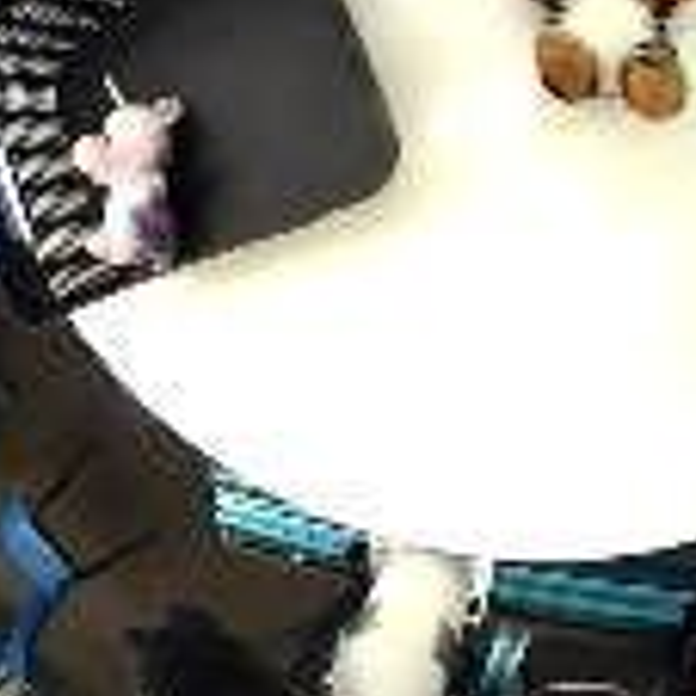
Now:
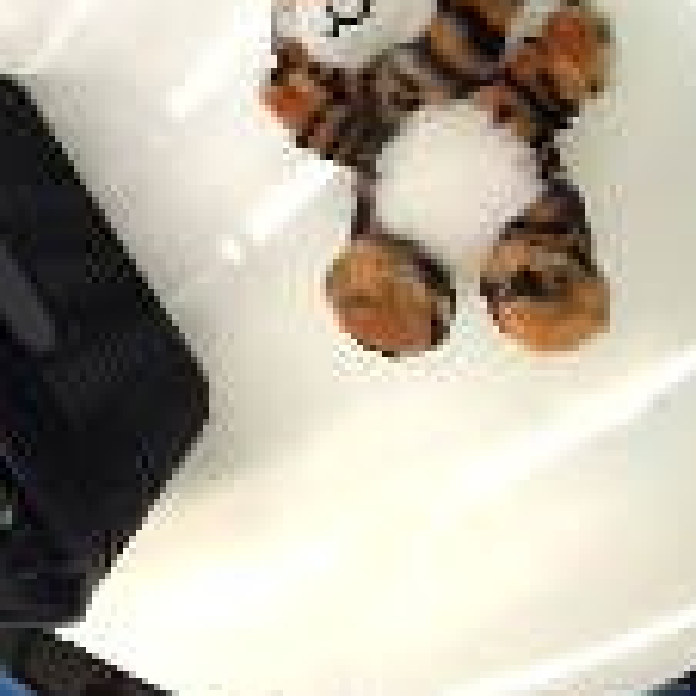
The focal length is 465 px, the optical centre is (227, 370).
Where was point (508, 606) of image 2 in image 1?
[588, 396]
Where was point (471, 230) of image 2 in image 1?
[613, 46]
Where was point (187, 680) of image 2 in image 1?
[268, 462]
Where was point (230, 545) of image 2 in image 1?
[371, 300]
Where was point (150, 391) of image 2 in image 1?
[381, 115]
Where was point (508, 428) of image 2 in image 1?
[614, 222]
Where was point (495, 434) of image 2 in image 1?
[605, 225]
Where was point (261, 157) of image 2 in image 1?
out of view
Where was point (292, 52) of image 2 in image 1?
out of view
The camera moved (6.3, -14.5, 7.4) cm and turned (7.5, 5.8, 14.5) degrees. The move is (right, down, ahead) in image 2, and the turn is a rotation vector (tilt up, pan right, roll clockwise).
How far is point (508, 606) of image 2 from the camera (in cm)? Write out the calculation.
Same point in image 1: (588, 396)
Lens distortion: too large to triangulate
Estimated depth ≈ 23.1 cm
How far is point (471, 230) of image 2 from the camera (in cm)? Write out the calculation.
Same point in image 1: (613, 46)
Lens distortion: too large to triangulate
Estimated depth ≈ 12.8 cm
